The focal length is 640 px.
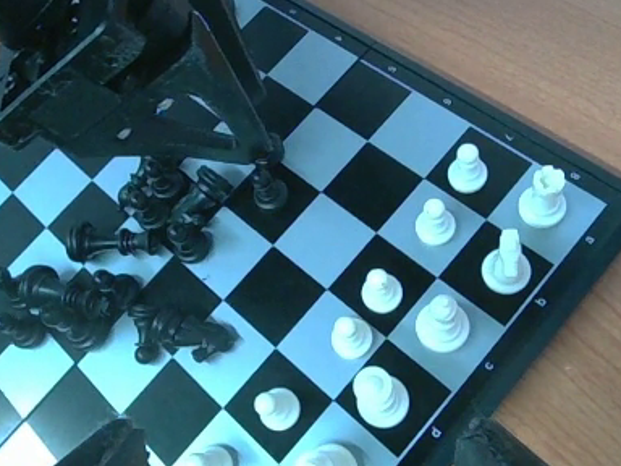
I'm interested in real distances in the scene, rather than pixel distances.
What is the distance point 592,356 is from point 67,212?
24.0cm

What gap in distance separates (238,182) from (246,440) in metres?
0.113

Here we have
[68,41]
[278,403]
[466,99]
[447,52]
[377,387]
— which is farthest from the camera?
[447,52]

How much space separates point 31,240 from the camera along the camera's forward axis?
0.987ft

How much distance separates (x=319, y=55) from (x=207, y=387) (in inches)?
6.45

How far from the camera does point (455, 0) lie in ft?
1.061

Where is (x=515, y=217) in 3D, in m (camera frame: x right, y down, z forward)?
(0.082, -0.006, 0.256)

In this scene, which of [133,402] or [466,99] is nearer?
[133,402]

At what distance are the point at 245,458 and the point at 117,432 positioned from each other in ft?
0.559

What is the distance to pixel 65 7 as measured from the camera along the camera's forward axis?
18.5 cm

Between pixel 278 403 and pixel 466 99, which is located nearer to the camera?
pixel 278 403

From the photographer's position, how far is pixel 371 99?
0.957 feet

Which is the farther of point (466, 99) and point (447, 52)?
point (447, 52)

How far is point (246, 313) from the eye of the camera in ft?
0.867

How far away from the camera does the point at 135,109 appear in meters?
0.209

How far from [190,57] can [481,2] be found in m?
0.187

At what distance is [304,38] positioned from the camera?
0.314 metres

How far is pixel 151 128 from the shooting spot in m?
0.229

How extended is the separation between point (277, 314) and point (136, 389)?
6.7cm

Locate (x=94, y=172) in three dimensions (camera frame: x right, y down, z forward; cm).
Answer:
(-10.6, -3.0, 30.9)

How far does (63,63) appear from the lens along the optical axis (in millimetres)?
173

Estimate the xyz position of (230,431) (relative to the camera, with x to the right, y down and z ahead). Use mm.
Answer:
(-31, 77, 247)

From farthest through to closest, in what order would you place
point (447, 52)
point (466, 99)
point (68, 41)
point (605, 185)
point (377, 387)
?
point (447, 52), point (466, 99), point (605, 185), point (377, 387), point (68, 41)
